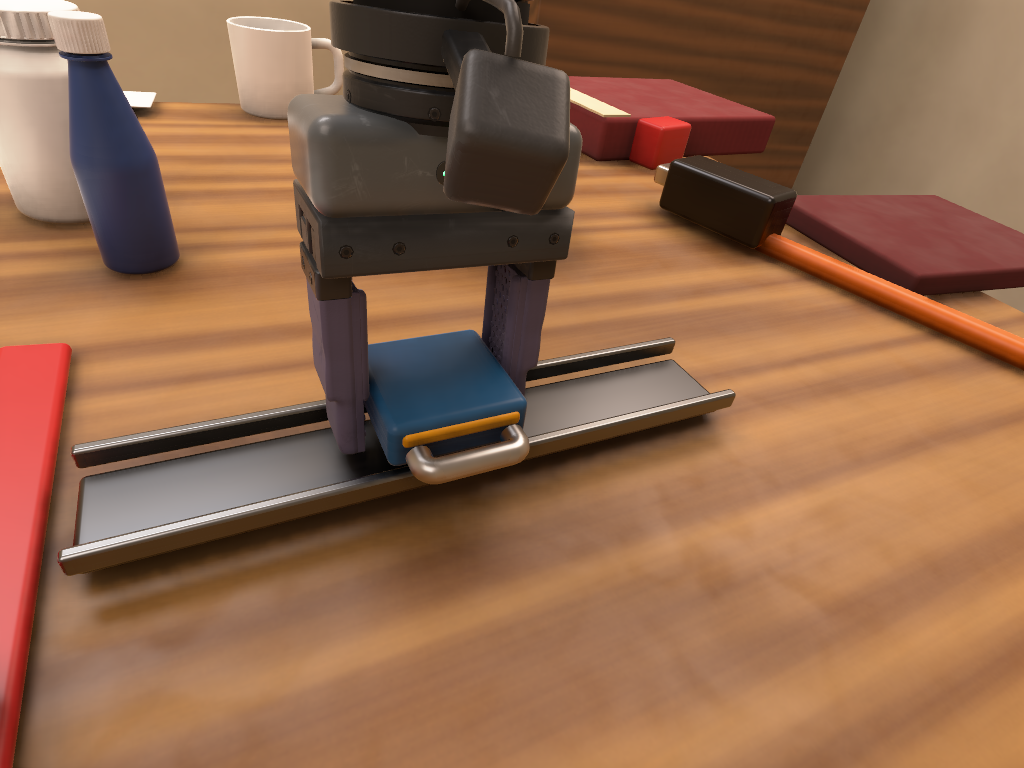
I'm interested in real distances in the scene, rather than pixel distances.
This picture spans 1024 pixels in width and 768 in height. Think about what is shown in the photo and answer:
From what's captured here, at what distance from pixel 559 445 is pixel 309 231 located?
0.140 metres

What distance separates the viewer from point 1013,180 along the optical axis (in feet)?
4.882

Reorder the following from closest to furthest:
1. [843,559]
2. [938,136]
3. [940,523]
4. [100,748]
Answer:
1. [100,748]
2. [843,559]
3. [940,523]
4. [938,136]

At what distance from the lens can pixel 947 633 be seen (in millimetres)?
237

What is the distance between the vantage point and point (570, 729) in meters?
0.190

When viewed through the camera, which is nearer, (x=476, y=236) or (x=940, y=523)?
(x=476, y=236)

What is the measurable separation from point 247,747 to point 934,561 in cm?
28.8

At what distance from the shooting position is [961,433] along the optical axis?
1.146 feet

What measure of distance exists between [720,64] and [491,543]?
143.3cm

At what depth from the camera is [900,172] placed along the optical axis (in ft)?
5.659

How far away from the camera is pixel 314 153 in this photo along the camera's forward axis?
0.174m

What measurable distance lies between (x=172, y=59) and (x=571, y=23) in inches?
31.11

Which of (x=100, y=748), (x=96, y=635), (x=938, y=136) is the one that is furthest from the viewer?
(x=938, y=136)

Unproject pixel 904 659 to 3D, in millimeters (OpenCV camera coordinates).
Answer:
(151, 106, 225)

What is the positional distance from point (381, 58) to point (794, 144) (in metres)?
1.718

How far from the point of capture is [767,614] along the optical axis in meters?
0.234

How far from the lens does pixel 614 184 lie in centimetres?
64.0

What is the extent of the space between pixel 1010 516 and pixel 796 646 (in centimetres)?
16.5

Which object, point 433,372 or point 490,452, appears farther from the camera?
point 433,372

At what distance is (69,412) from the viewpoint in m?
0.273

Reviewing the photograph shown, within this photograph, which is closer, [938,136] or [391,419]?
[391,419]

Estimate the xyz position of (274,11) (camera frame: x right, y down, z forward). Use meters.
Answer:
(-0.481, -0.754, 1.187)

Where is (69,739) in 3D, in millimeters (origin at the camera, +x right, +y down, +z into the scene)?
(-129, 104, 171)
